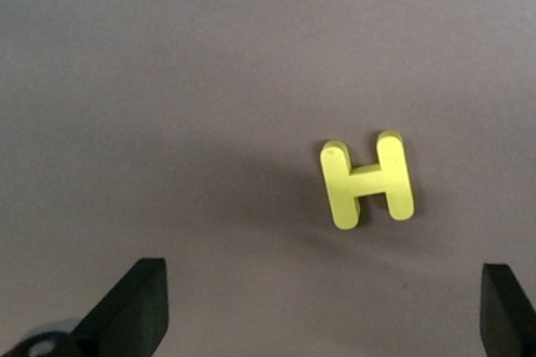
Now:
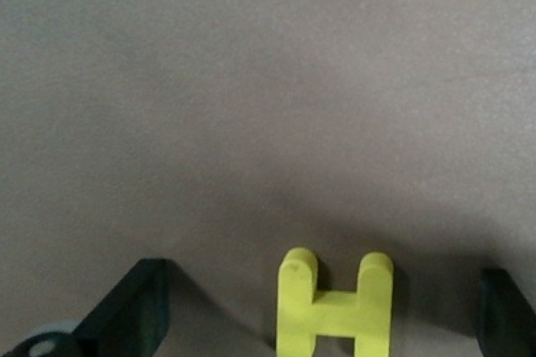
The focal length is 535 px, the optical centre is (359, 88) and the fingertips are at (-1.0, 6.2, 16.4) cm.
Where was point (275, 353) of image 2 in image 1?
[331, 214]
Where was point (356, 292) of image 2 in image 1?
[378, 159]
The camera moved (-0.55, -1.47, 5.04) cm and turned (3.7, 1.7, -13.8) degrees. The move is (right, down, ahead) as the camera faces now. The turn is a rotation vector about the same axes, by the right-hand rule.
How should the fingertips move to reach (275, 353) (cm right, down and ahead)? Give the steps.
Same point in image 1: (331, 214)
Lens distortion: small
Without the rotation = (331, 214) rotated by (-3.7, -1.7, 13.8) degrees = (281, 239)
Parallax in y = 239 - 353 = -114 px
Pixels from centre = 239 - 88 = 151 px
Depth = (focal length * move down - pixels from centre * move ahead) / parallax = (535 * (-1.47) - 151 * 5.04) / (-114) = (-786.45 - 761.04) / (-114) = -1547.49 / (-114) = 13.6 cm
Right of the camera = (x - centre x) * depth / focal length = (275 - 359) * 13.6 / 535 = -2.1 cm
Down from the camera = (y - centre y) * depth / focal length = (353 - 88) * 13.6 / 535 = 6.7 cm
From the fingertips = (right, down, depth) - fingertips = (-2.1, 6.7, 13.6) - (-1.0, 6.2, 16.4) = (-1.1, 0.5, -2.8) cm
Between the fingers? maybe
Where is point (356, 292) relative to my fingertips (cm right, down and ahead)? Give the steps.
Same point in image 1: (378, 159)
Lens distortion: small
Without the rotation = (378, 159) rotated by (-3.7, -1.7, 13.8) degrees = (341, 195)
Parallax in y = 195 - 292 = -97 px
Pixels from centre = 195 - 88 = 107 px
Depth = (focal length * move down - pixels from centre * move ahead) / parallax = (535 * (-1.47) - 107 * 5.04) / (-97) = (-786.45 - 539.28) / (-97) = -1325.73 / (-97) = 13.7 cm
Right of the camera = (x - centre x) * depth / focal length = (356 - 359) * 13.7 / 535 = -0.1 cm
Down from the camera = (y - centre y) * depth / focal length = (292 - 88) * 13.7 / 535 = 5.2 cm
From the fingertips = (right, down, depth) - fingertips = (-0.1, 5.2, 13.7) - (-1.0, 6.2, 16.4) = (0.9, -1.0, -2.7) cm
Between the fingers? maybe
